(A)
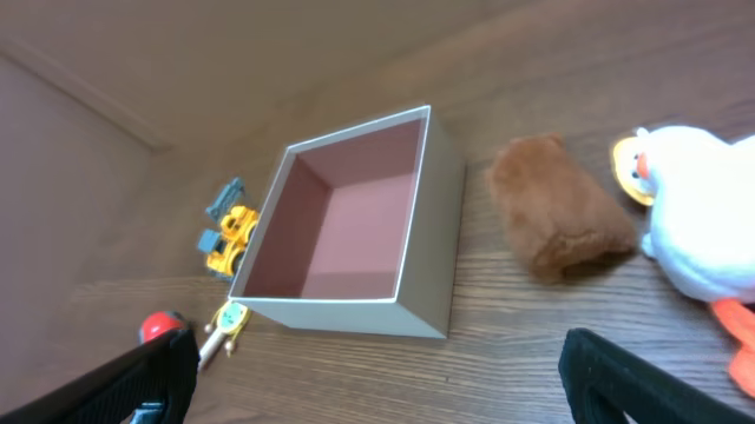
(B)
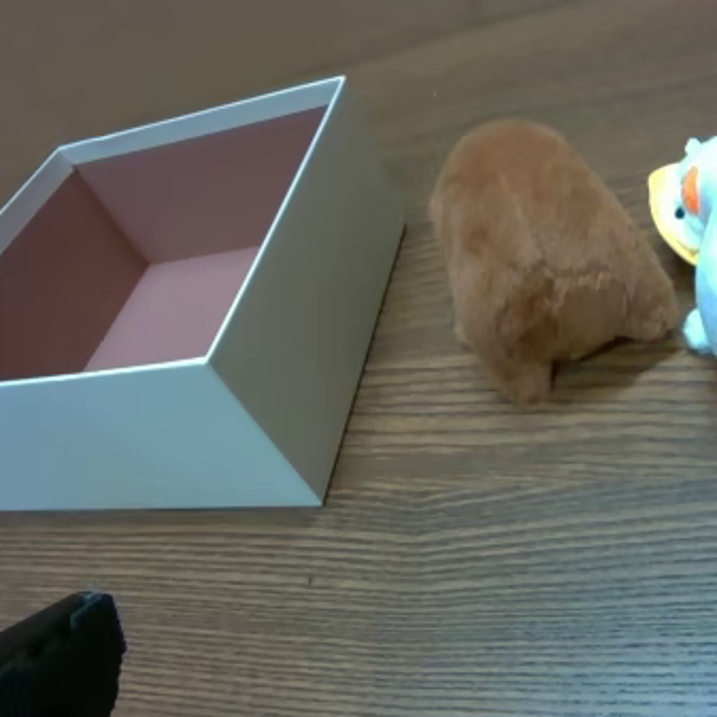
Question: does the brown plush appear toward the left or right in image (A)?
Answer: Right

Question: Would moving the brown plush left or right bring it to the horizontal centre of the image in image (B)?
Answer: Left

